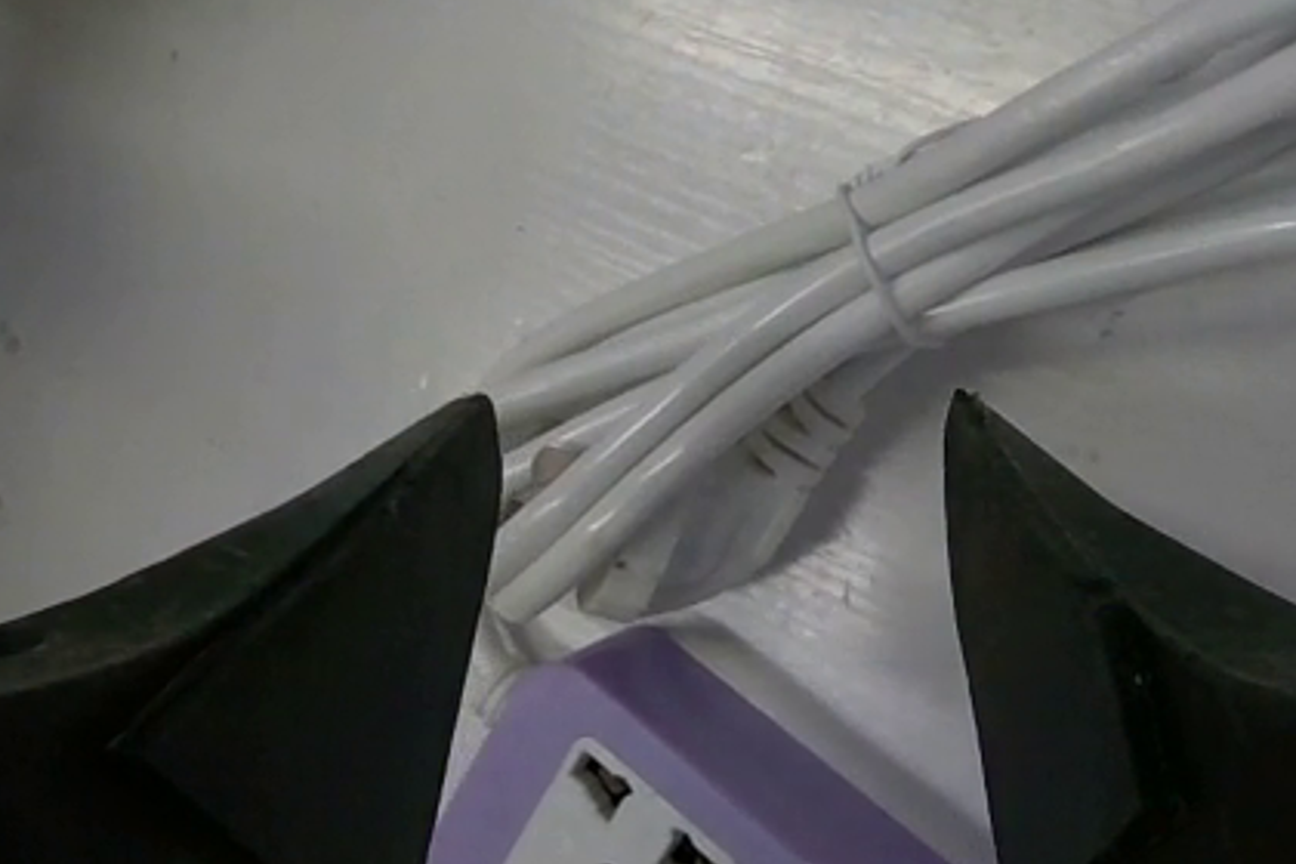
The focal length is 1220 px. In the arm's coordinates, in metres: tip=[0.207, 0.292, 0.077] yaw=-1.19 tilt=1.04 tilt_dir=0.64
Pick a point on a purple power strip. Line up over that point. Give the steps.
Purple power strip: pixel (674, 862)
Where the gripper would land: (863, 430)
Offset right in the image ≈ -0.028 m
Offset up in the image ≈ -0.067 m
Image right, in the arm's axes = (cos(yaw), sin(yaw)) = (cos(-1.19), sin(-1.19)) = (0.372, -0.928)
Image up, in the arm's axes = (-sin(yaw), cos(yaw)) = (0.928, 0.372)
Move = offset right · image right + offset up · image up = -0.028 · (0.372, -0.928) + (-0.067) · (0.928, 0.372) = (-0.073, 0.001) m
Goal = tip + move = (0.207, 0.292) + (-0.073, 0.001) = (0.134, 0.293) m
Distance to move = √((-0.073)² + 0.001²) = 0.073 m
Lined up before moving (within 0.02 m)? 0.073 ≥ 0.02, so no
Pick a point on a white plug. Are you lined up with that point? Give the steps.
White plug: pixel (742, 486)
Where the gripper would land: (863, 430)
Offset right in the image ≈ -0.017 m
Offset up in the image ≈ -0.008 m
Image right, in the arm's axes = (cos(yaw), sin(yaw)) = (cos(-1.19), sin(-1.19)) = (0.372, -0.928)
Image up, in the arm's axes = (-sin(yaw), cos(yaw)) = (0.928, 0.372)
Move = offset right · image right + offset up · image up = -0.017 · (0.372, -0.928) + (-0.008) · (0.928, 0.372) = (-0.014, 0.013) m
Goal = tip + move = (0.207, 0.292) + (-0.014, 0.013) = (0.193, 0.305) m
Distance to move = √((-0.014)² + 0.013²) = 0.019 m
Lined up (within 0.02 m)? 0.019 < 0.02, so yes
